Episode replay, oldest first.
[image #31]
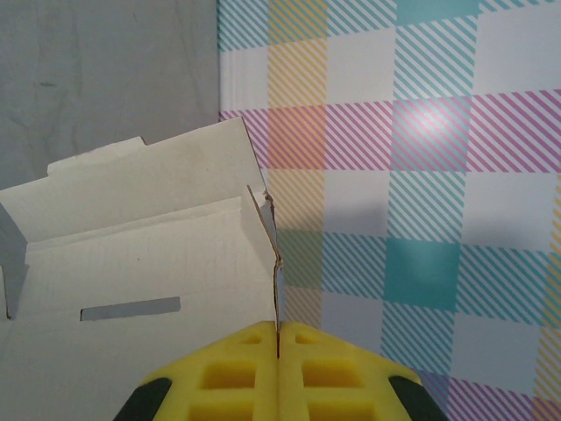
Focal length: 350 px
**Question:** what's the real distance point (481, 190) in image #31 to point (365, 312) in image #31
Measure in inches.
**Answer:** About 8.5 in.

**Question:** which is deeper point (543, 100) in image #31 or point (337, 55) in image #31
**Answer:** Point (337, 55) in image #31.

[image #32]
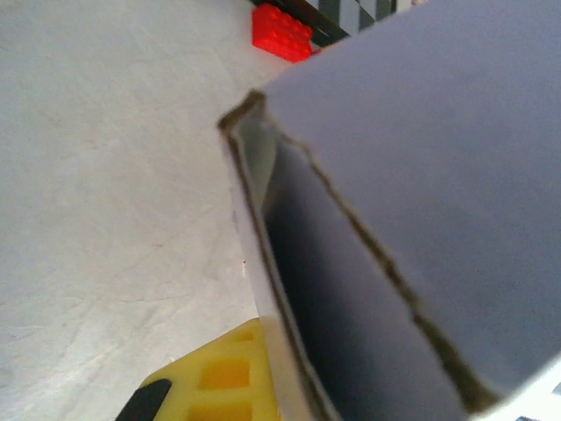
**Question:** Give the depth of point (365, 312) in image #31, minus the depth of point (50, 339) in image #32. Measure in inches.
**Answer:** 11.0 in.

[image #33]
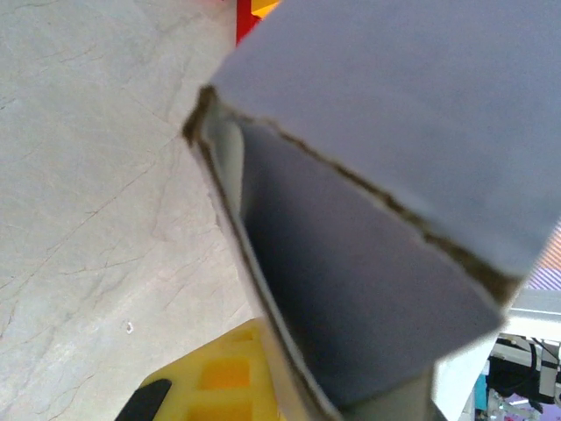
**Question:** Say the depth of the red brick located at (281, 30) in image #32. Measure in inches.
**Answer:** About 12.2 in.

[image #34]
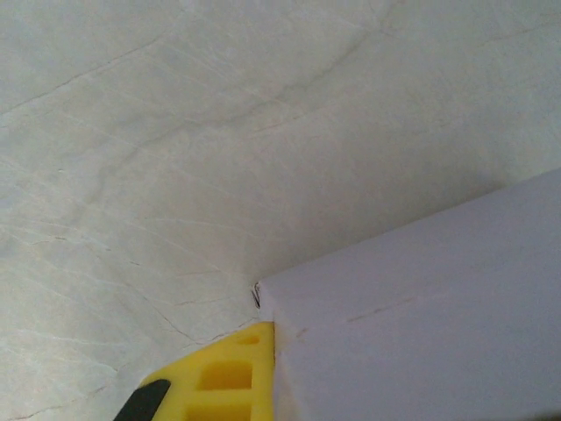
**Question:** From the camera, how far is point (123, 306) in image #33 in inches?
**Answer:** About 10.1 in.

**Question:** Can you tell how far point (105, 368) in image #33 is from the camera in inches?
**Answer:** About 9.7 in.

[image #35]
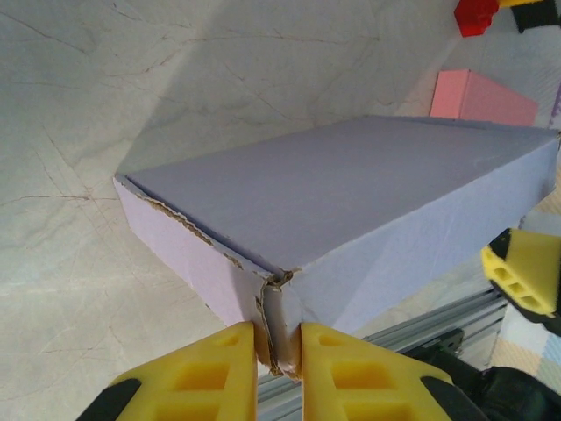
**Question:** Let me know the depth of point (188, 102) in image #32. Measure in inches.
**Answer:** About 10.4 in.

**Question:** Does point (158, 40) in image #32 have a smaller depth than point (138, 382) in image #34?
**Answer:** Nope.

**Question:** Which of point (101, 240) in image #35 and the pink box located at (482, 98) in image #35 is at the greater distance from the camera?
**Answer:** The pink box located at (482, 98) in image #35.

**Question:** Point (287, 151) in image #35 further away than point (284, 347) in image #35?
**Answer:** Yep.

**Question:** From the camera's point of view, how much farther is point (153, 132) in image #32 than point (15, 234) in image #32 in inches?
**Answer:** About 2.3 in.

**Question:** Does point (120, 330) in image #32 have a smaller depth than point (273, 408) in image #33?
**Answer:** Nope.

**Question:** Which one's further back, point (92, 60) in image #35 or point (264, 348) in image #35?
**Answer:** Point (92, 60) in image #35.

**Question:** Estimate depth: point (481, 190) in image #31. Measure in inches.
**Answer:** About 15.8 in.

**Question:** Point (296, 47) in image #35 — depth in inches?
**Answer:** About 8.8 in.

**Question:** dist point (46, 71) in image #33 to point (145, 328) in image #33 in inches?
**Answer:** About 7.6 in.

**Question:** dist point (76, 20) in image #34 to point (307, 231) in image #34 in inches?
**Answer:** About 6.5 in.

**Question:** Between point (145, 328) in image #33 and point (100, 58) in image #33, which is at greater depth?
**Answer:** Point (145, 328) in image #33.

